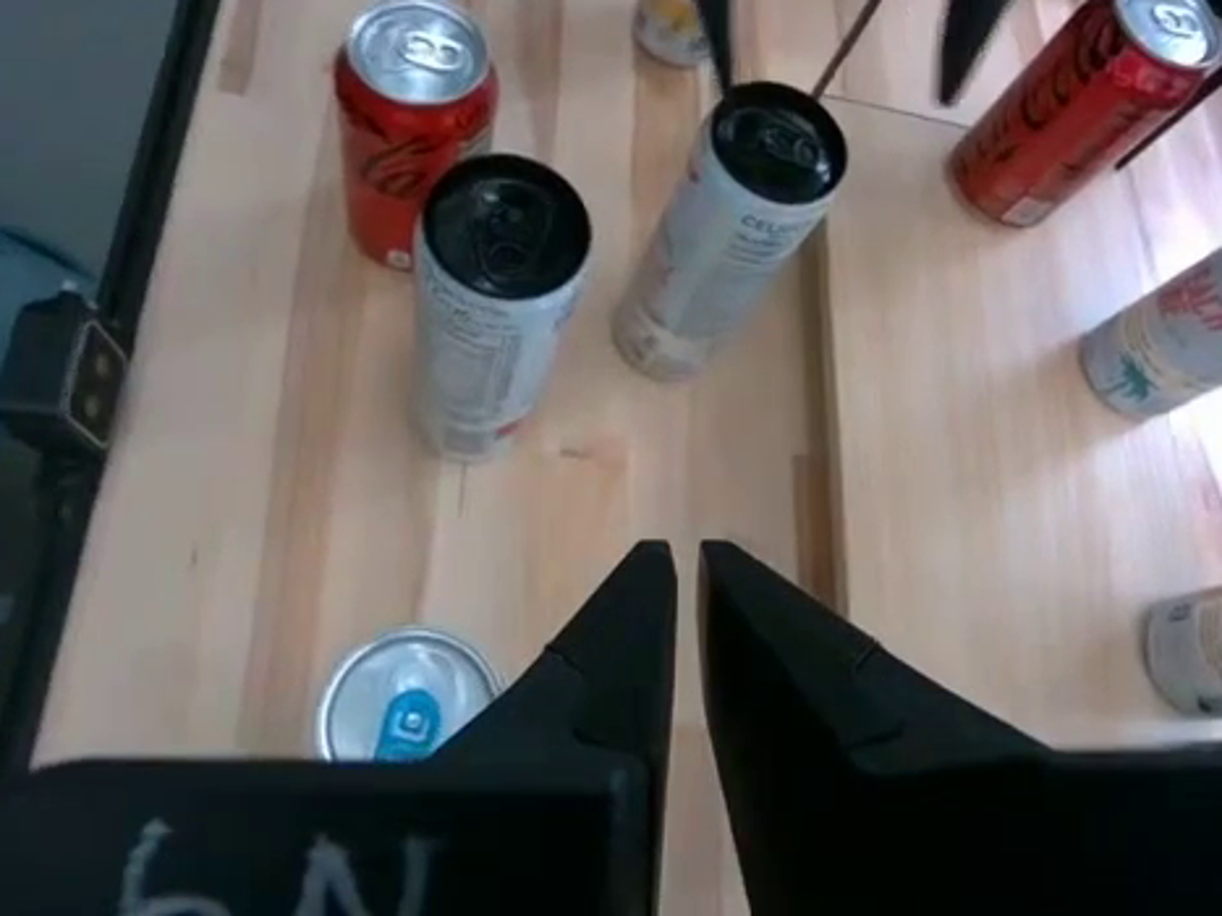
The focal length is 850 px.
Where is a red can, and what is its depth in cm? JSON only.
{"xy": [412, 64], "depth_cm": 32.5}
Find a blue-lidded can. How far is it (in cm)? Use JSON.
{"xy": [412, 684], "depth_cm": 23.8}
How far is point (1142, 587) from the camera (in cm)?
41.2
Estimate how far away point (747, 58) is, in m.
0.538
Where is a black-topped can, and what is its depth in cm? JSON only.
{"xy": [506, 221], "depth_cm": 27.2}
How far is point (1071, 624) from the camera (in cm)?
39.5
